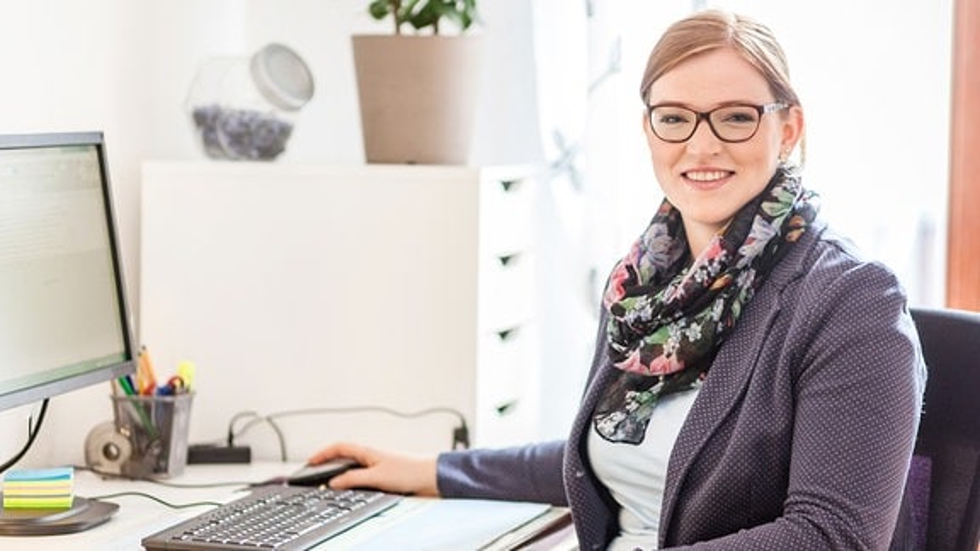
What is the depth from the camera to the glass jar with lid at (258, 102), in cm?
252.5
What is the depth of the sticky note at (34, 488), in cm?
198.2
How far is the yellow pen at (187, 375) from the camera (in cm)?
228.1
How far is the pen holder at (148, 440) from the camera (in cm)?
224.2
